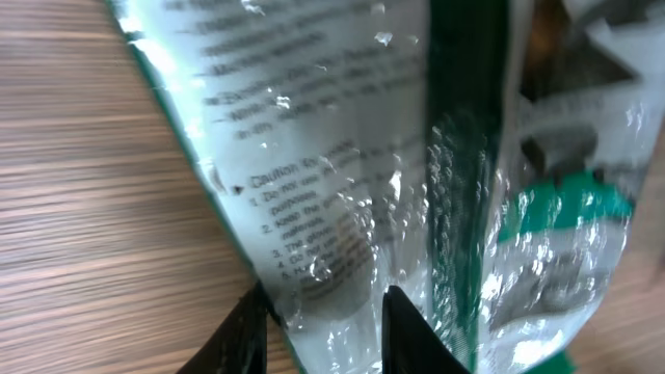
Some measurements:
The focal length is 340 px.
Question: Which one is more in the foreground, the point at (624, 355) or the point at (606, 317)?
(A) the point at (624, 355) (B) the point at (606, 317)
Answer: (B) the point at (606, 317)

Question: Tell me how far into the scene the point at (609, 70) sits, measured from the camera.
(A) 9 centimetres (B) 17 centimetres
Answer: (A) 9 centimetres

Question: If I'm looking through this camera, how far away is the point at (16, 248)?
(A) 7 centimetres (B) 5 centimetres (C) 3 centimetres
Answer: (A) 7 centimetres

Question: please estimate depth for the point at (540, 53)
(A) 8 centimetres (B) 4 centimetres
Answer: (A) 8 centimetres

Question: Could you estimate how far the point at (474, 31) is from the camera?
(A) 4 centimetres (B) 14 centimetres (C) 7 centimetres
Answer: (C) 7 centimetres

